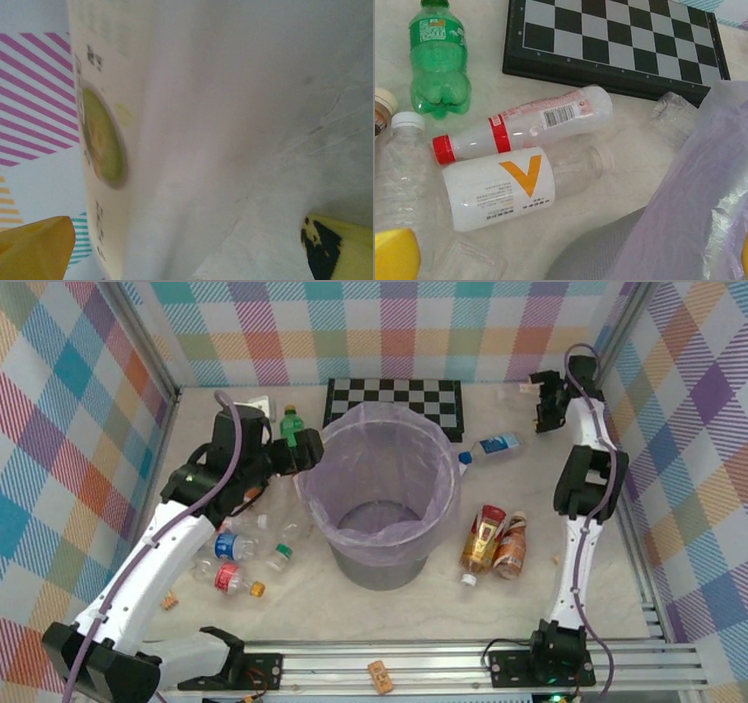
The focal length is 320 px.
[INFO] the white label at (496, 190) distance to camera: 11.9 in
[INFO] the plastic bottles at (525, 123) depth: 13.9 in
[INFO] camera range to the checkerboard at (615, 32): 18.1 in
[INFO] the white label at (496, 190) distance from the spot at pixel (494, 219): 1.2 in
